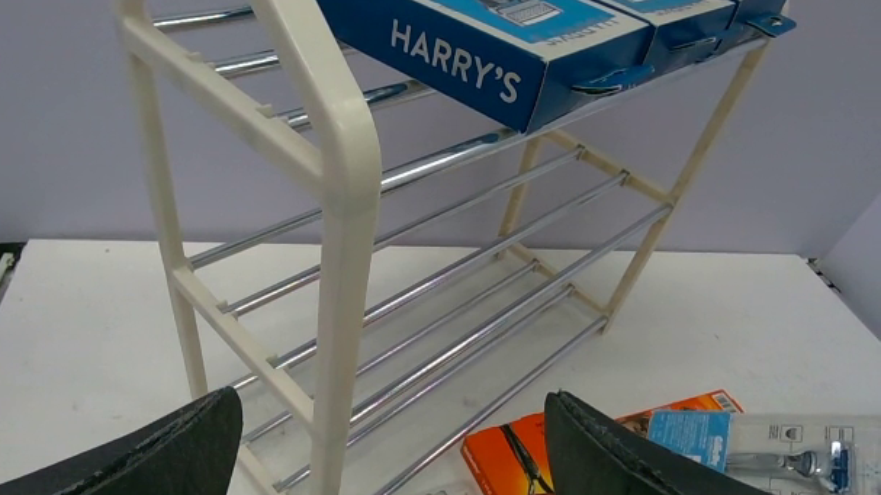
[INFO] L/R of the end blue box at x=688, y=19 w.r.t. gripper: right
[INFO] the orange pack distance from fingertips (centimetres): 40.6
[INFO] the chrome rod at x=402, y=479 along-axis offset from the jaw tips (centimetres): 14.7
